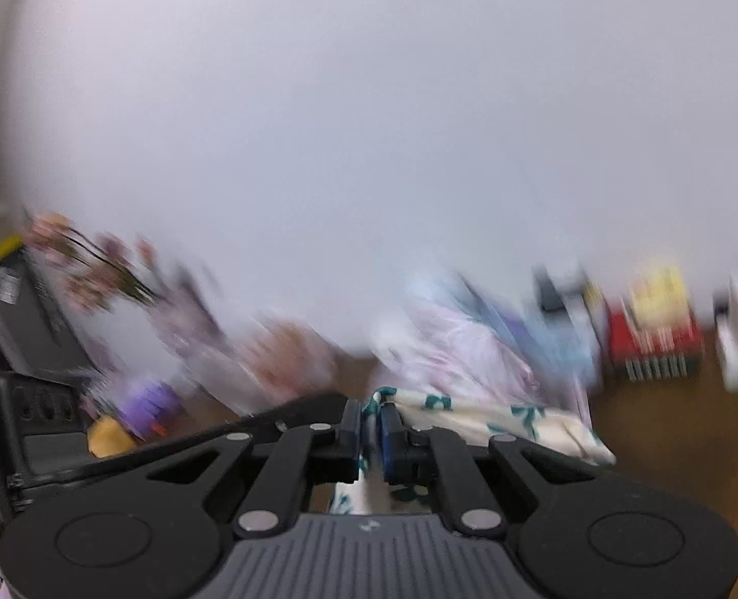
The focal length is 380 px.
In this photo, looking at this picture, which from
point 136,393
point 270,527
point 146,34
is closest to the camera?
point 270,527

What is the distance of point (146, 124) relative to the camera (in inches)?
26.80

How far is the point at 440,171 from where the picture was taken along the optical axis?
1.497ft

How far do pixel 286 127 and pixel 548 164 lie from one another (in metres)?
0.373

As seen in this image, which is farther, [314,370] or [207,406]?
[207,406]

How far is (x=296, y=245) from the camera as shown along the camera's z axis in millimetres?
655

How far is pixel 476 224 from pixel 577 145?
166mm

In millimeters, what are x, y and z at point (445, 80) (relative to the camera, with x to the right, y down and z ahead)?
(87, -254, 383)

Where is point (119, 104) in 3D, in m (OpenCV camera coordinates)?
(-0.607, -0.483, 0.697)

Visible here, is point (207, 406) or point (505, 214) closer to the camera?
point (505, 214)

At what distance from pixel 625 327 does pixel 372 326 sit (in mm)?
415

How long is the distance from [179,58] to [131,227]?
1.868 ft

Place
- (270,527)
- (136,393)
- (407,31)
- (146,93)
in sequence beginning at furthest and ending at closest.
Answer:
(136,393), (146,93), (407,31), (270,527)

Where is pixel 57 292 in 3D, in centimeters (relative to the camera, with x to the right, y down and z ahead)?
(-232.3, -9.3, 215.3)

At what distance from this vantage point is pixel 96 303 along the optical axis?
820 millimetres

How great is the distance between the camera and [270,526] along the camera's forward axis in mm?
52

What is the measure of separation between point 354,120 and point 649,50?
0.375 meters

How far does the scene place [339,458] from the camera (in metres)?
0.091

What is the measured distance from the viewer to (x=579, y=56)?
0.953ft

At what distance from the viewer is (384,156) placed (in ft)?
1.584

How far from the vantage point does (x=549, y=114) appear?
0.346 m

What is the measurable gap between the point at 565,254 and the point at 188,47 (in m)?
0.691
